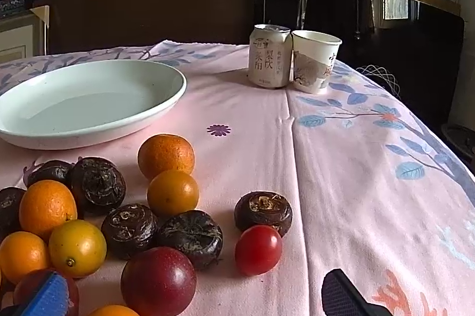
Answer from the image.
the cherry tomato real width ... 3.0 cm
the cherry tomato z-depth ... 18.3 cm
